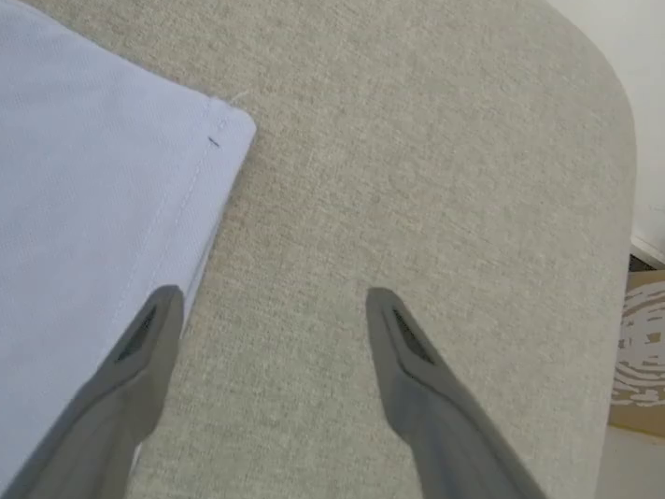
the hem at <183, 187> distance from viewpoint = 15 centimeters
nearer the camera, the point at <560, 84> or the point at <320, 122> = the point at <320, 122>
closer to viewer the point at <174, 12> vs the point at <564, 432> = the point at <174, 12>
